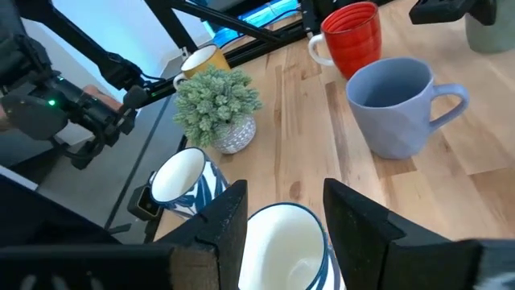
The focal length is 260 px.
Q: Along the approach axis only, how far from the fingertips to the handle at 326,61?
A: 38.8 cm
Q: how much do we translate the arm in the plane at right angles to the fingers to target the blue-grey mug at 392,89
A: 15.2 cm to the right / 0.8 cm up
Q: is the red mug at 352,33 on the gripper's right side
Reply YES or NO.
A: YES
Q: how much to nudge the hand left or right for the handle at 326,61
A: 10.1 cm to the right
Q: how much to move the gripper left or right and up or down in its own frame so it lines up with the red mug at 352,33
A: 12.2 cm to the right / 7.6 cm up
